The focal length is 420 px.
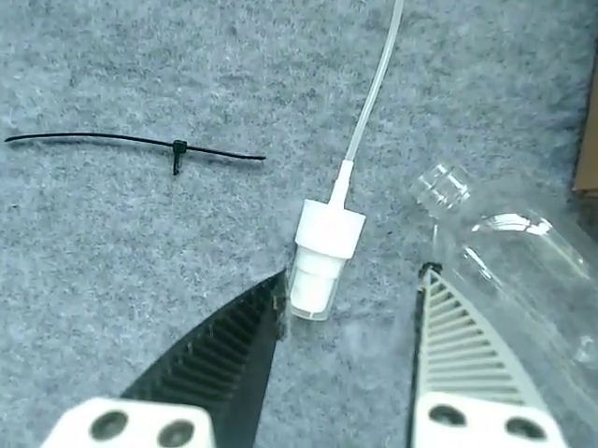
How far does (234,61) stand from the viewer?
167 mm

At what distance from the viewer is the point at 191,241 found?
6.67 inches

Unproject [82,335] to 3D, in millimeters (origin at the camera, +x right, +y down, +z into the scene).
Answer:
(-89, 46, 175)

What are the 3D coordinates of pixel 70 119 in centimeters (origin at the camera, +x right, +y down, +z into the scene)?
(-9.4, -4.3, 17.4)

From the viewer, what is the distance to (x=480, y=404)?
0.075 meters

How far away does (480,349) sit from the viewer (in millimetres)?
94

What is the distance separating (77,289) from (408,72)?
0.158 metres

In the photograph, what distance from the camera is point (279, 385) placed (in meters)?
0.167

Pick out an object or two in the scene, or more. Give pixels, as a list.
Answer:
- black zip tie [179,147]

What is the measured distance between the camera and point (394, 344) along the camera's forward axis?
16.2 centimetres

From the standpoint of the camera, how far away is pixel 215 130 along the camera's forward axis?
0.550 feet

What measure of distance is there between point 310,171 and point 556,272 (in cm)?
9.8

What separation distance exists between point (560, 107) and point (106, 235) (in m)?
0.182

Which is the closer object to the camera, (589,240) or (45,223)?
(589,240)

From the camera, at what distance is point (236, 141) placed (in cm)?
16.7
